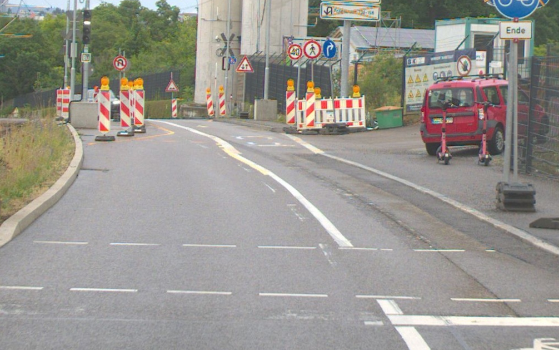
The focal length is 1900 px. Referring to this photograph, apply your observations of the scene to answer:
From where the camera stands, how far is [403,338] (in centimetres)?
1169

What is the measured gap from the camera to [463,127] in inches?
1500

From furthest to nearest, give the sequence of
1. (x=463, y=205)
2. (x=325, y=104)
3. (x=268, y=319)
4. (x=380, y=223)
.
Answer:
(x=325, y=104)
(x=463, y=205)
(x=380, y=223)
(x=268, y=319)

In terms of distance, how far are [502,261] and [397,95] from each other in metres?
49.6

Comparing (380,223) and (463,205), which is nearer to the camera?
(380,223)

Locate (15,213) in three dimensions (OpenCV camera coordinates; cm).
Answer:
(-280, 40, 2017)

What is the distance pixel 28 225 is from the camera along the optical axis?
1883 centimetres

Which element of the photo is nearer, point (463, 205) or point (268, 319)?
point (268, 319)

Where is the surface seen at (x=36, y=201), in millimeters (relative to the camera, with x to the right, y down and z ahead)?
(-2888, 318, 22653)

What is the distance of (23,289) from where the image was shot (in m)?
14.0

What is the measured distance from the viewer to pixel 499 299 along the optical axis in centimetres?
1417

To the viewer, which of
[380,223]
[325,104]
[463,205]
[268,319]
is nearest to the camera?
[268,319]

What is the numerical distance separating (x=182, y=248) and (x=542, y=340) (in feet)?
21.1

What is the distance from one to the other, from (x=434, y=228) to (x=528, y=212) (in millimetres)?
2844

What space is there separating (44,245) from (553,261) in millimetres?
4683

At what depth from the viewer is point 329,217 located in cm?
2213

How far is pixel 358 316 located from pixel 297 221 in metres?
8.57

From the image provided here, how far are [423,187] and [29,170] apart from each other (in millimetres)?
6233

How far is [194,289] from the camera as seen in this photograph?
1428 cm

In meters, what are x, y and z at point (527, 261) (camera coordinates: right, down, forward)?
(2.24, 0.78, 17.20)

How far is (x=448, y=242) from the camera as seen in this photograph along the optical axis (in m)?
19.1

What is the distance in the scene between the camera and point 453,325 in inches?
492
